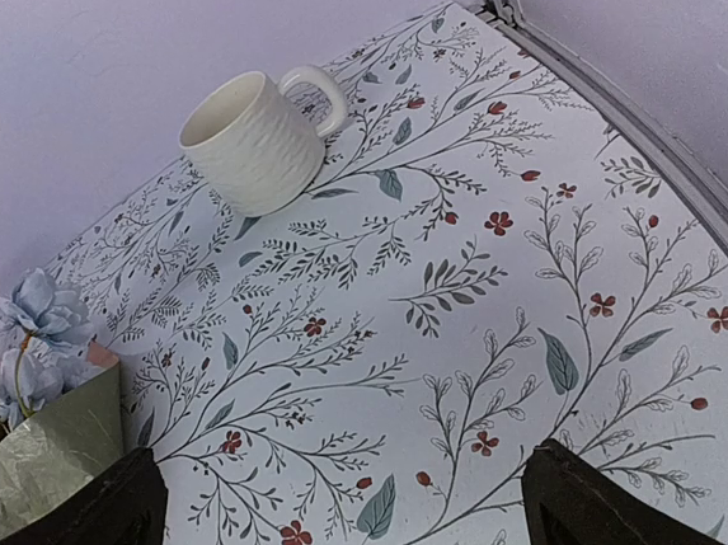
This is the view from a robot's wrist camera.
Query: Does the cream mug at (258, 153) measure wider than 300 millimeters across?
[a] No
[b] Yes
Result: [a]
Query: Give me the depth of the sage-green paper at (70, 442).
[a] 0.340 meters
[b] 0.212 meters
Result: [b]
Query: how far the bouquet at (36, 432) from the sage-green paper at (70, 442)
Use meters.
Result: 0.023 meters
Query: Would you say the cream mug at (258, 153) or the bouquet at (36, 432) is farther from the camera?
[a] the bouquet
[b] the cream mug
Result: [b]
